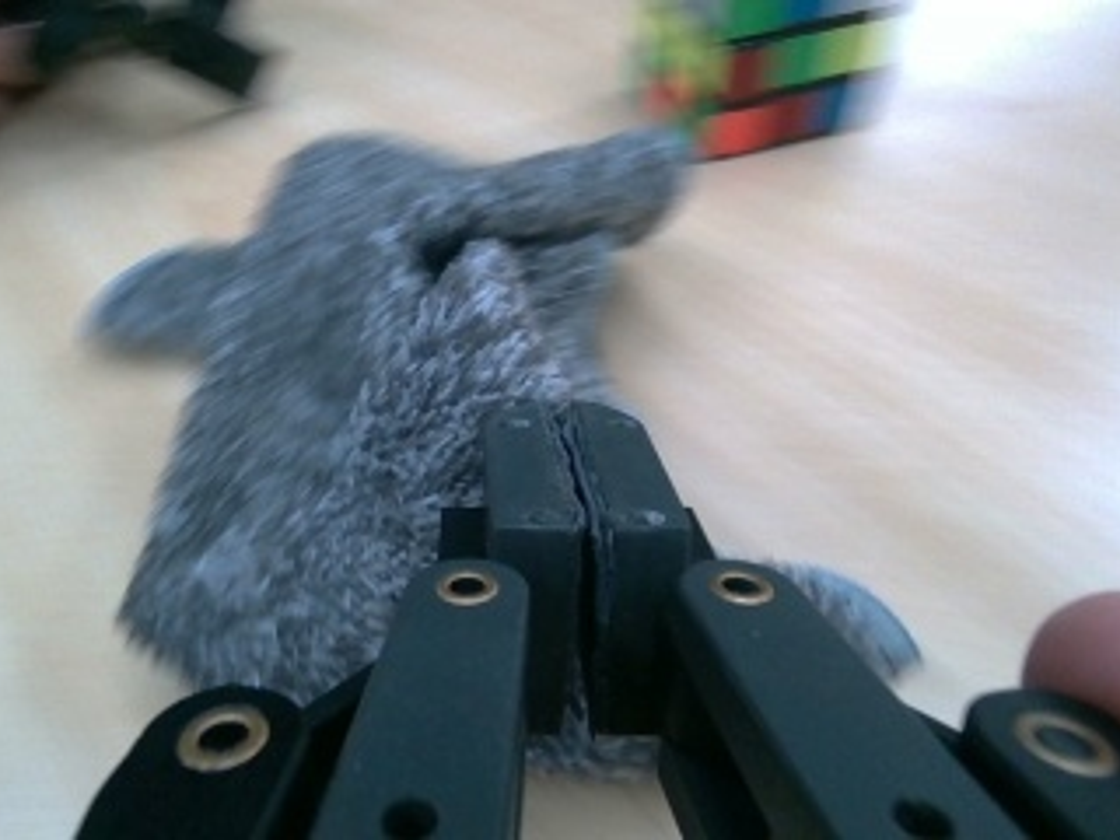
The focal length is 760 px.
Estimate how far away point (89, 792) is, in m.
0.138
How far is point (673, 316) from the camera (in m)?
0.205
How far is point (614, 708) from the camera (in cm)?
7.9
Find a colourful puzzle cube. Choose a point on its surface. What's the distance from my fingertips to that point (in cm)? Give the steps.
Where the fingertips would meet: pixel (554, 478), depth: about 11.2 cm
Colourful puzzle cube: pixel (757, 68), depth: about 23.0 cm
Ahead = object depth - fingertip depth = 23.0 - 11.2 = 11.8 cm
Right of the fingertips: about 7.2 cm
Down from the fingertips: about -11.6 cm
Straight-line distance = sqrt(ahead^2 + right^2 + down^2) = sqrt(11.8^2 + 7.2^2 + (-11.6)^2) = 18.0 cm
